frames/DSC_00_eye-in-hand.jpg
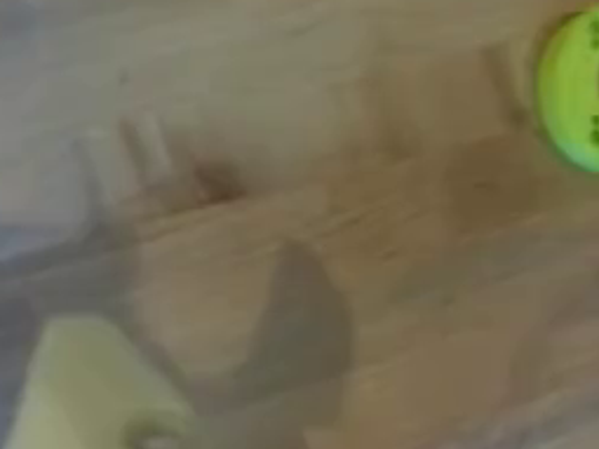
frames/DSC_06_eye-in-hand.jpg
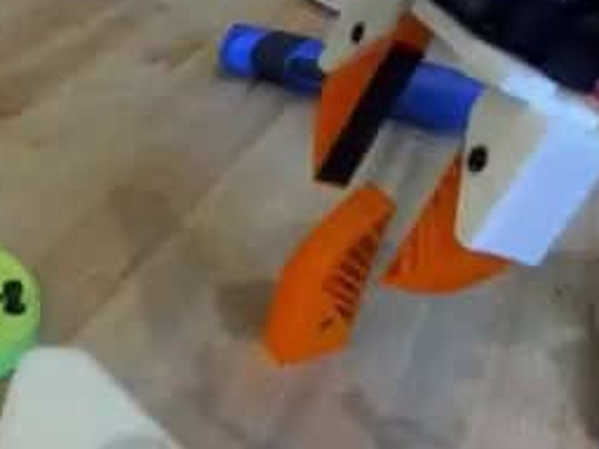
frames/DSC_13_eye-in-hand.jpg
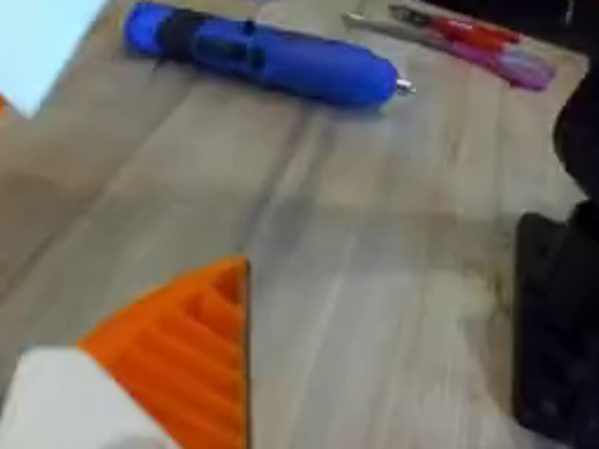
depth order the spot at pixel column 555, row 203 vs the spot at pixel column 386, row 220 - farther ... the spot at pixel column 555, row 203
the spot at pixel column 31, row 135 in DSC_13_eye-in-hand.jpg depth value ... 51 centimeters
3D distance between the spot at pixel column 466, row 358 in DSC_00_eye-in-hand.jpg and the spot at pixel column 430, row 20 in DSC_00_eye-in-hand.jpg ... 18 centimeters
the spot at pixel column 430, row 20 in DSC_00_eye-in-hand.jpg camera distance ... 46 centimeters
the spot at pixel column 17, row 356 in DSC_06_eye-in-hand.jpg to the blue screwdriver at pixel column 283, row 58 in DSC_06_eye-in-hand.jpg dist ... 35 centimeters
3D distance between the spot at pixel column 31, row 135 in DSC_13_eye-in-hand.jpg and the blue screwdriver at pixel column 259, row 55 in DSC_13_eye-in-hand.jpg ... 19 centimeters
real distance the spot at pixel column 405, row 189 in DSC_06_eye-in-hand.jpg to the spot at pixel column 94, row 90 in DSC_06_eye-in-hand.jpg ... 23 centimeters
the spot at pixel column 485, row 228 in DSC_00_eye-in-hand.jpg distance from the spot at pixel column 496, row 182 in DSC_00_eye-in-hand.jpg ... 3 centimeters
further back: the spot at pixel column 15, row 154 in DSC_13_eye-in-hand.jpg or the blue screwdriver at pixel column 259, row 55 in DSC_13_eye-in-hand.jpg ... the blue screwdriver at pixel column 259, row 55 in DSC_13_eye-in-hand.jpg
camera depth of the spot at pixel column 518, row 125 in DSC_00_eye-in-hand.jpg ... 47 centimeters
